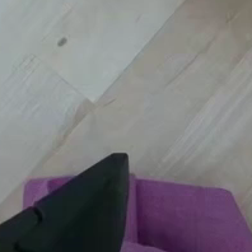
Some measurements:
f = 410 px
the spot at [251, 112] distance from viewpoint	0.22 meters
the spot at [24, 98] depth value	0.24 meters
viewer distance to the spot at [62, 88]	0.23 meters
the spot at [218, 55] → the spot at [36, 82] length	0.10 meters
camera proximity the spot at [99, 143] vs the spot at [197, 214]	the spot at [197, 214]
the spot at [36, 82] depth value	0.24 meters
